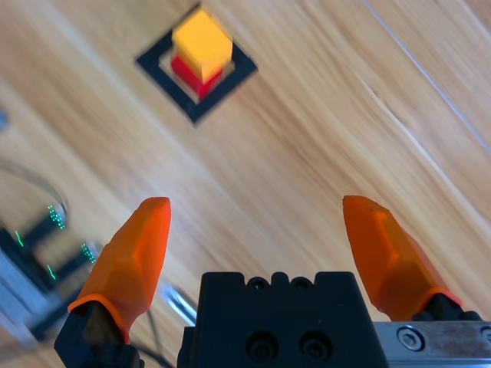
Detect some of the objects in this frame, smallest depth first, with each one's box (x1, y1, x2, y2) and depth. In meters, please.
- yellow cube: [173, 8, 232, 83]; 0.268 m
- red cube: [171, 54, 223, 100]; 0.306 m
- black square frame: [136, 4, 257, 126]; 0.340 m

